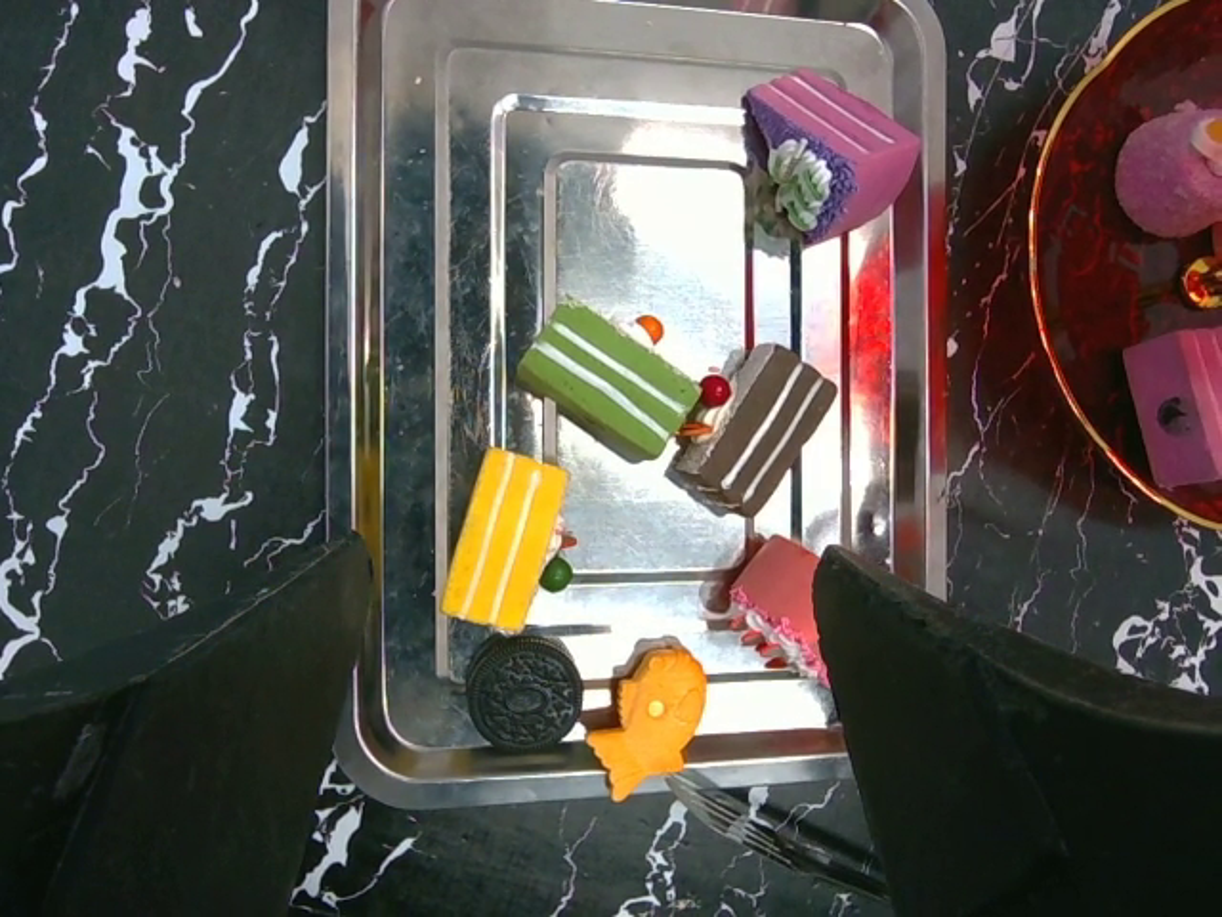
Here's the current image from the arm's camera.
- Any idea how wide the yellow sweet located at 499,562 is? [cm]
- roughly 3.2 cm
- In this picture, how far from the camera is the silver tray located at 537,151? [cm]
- About 30.7 cm from the camera.
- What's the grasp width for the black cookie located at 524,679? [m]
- Roughly 0.045 m.
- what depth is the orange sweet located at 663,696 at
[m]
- I'd say 0.297 m.
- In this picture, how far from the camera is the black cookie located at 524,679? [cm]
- 29.2 cm from the camera.
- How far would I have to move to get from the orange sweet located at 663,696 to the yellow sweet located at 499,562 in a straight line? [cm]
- 8.7 cm or so.
